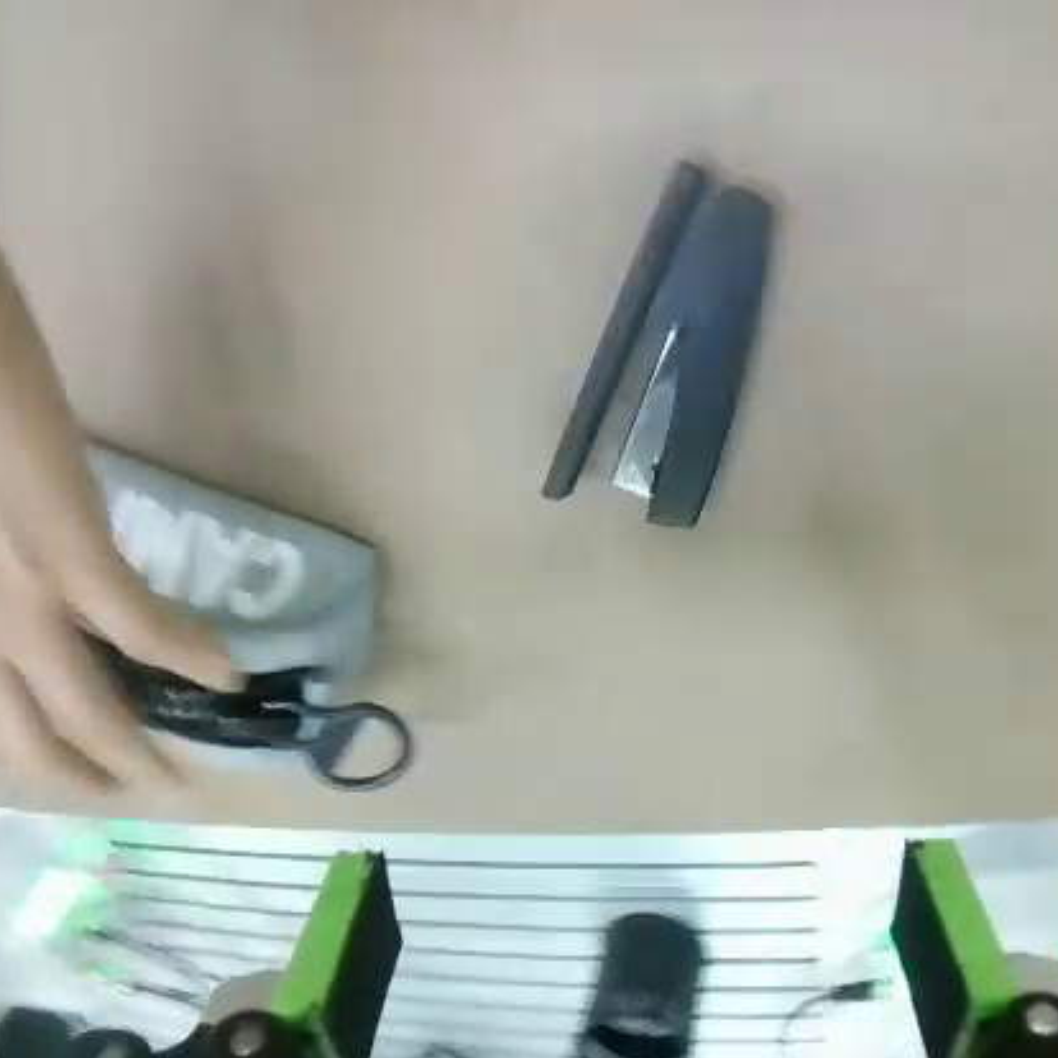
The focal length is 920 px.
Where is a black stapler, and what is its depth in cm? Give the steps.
Position in the image: (675, 346)
Endpoints: (606, 325), (742, 376)
Size in the image = sqrt((742 - 606)^2 + (376 - 325)^2) = 145 px
True size ≈ 4.6 cm
Distance from the camera = focal length * true size / size in the image = 920 * 4.6 / 145 = 29.2 cm
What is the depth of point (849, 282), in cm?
28.8
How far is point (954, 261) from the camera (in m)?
0.277
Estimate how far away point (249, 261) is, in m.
0.318
